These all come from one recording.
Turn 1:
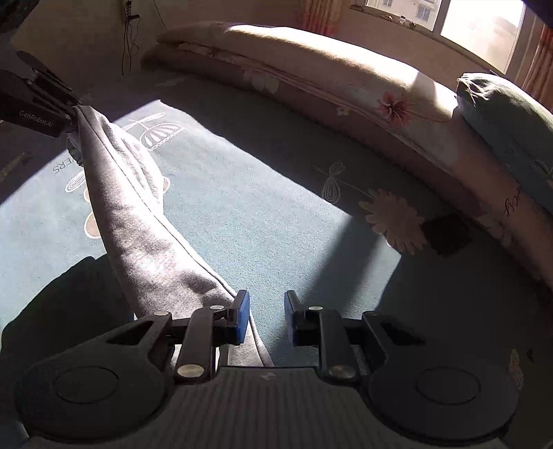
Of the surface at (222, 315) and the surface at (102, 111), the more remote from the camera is the surface at (102, 111).
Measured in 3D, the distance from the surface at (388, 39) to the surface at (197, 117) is 1684 millimeters.
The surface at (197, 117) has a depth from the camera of 520 millimeters.
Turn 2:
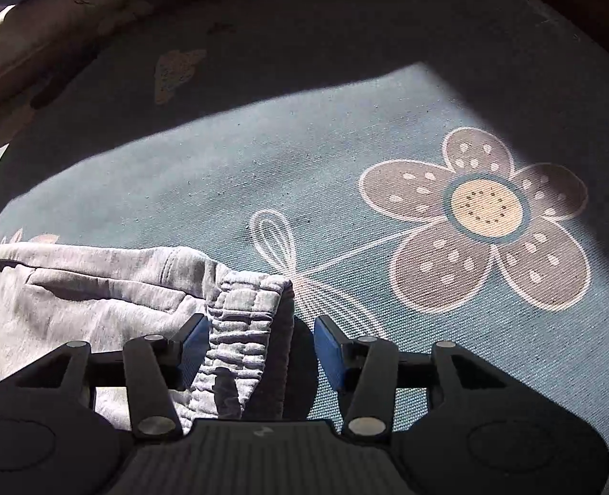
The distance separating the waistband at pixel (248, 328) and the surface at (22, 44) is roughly 741 millimeters.
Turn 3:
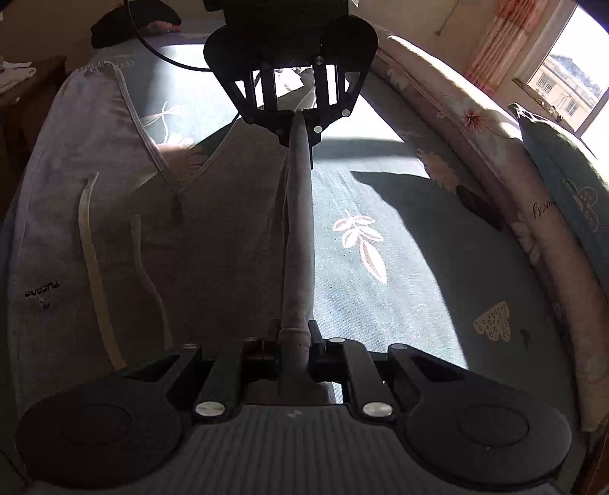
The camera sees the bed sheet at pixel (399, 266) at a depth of 392 millimeters.
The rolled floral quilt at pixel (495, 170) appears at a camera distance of 606 millimeters.
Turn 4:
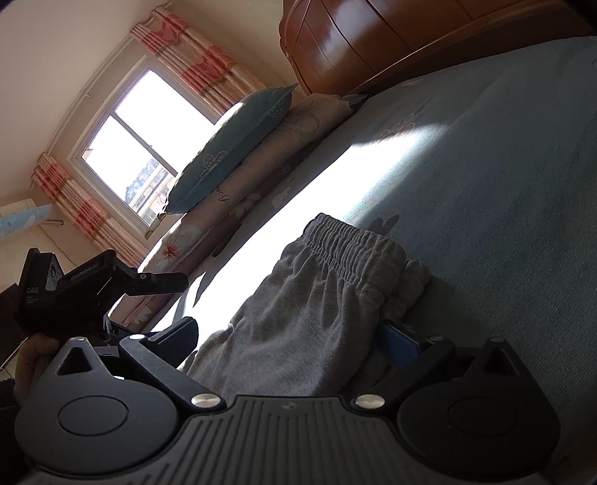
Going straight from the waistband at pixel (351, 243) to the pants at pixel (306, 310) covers 67 millimeters.
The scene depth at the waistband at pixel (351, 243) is 180 millimeters.
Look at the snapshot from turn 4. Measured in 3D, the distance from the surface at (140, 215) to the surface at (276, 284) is 2870 millimeters.
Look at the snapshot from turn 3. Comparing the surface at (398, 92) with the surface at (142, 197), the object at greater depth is the surface at (398, 92).
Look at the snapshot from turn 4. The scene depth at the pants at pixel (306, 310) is 215 millimeters.
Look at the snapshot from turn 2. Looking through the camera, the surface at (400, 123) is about 253 millimeters away.
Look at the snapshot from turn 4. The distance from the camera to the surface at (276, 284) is 284 millimeters.
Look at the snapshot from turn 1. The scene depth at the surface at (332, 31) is 1319 millimeters.
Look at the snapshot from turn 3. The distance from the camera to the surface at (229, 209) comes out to 334 millimeters.
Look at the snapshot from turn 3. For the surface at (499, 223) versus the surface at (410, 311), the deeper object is the surface at (499, 223).
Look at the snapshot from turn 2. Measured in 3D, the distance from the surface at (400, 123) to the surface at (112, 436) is 262 millimeters.
